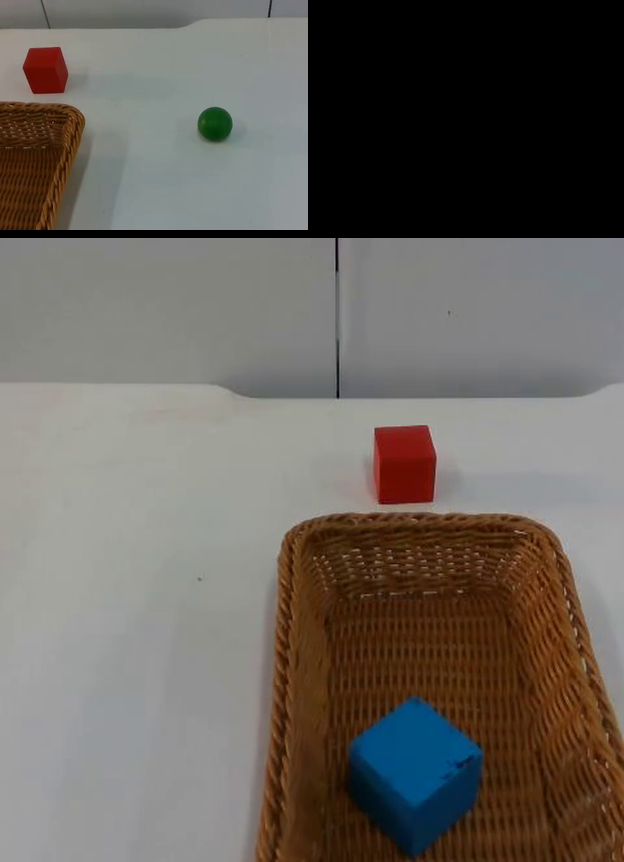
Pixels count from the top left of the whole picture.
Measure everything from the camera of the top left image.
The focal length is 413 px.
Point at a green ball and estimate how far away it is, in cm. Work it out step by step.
Pixel: (215, 124)
Endpoints: (210, 141), (219, 107)
Size in the image = √((219 - 210)² + (141 - 107)²) = 35 px
Physical size ≈ 4.3 cm
Distance = focal length · physical size / size in the image = 413 · 4.3 / 35 = 50.7 cm
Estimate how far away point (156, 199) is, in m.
0.486
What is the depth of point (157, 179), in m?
0.505
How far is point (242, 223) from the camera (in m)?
0.456
